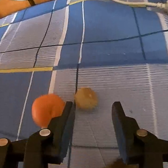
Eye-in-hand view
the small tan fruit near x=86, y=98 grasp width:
2.6 centimeters
